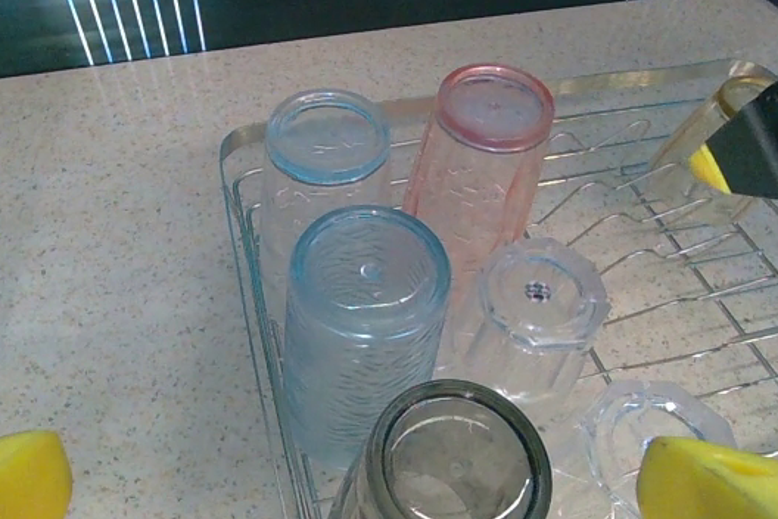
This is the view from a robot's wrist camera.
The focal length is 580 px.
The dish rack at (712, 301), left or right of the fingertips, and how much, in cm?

Right 27 cm

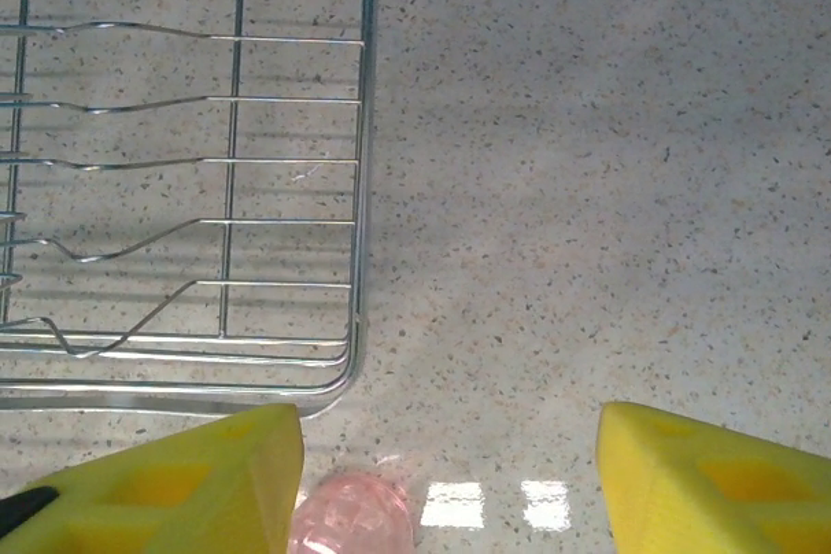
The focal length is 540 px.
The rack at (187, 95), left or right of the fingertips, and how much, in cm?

Left 14 cm

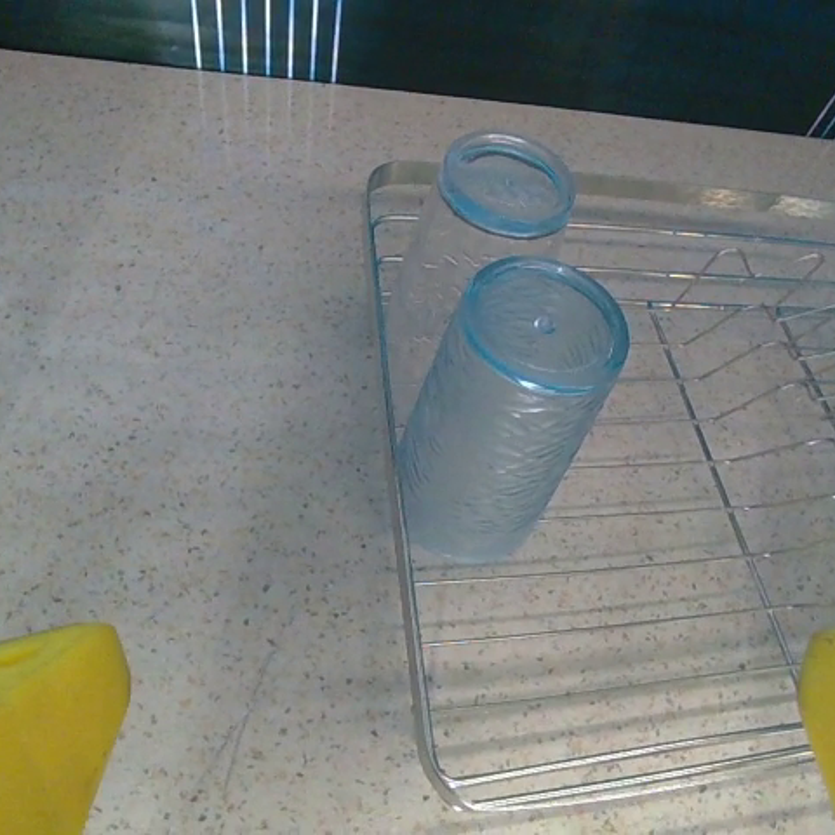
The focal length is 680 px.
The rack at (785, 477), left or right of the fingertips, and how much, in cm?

Right 22 cm

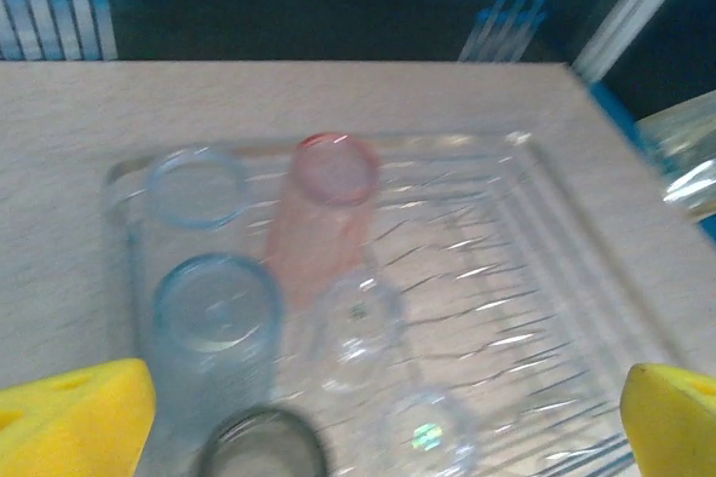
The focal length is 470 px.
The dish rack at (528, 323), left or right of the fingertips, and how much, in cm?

Right 15 cm

